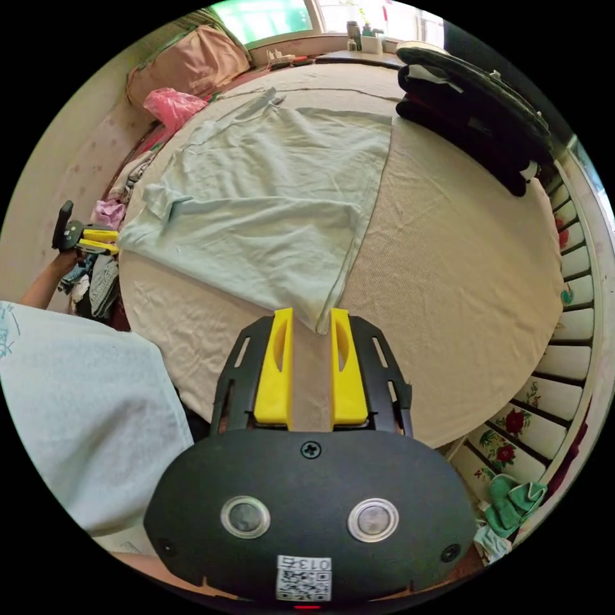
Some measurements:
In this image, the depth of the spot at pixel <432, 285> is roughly 17.9 cm.
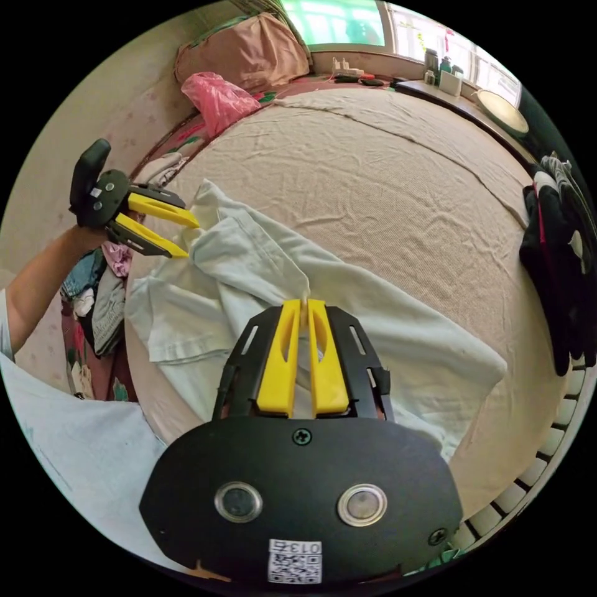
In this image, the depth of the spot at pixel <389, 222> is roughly 18.3 cm.
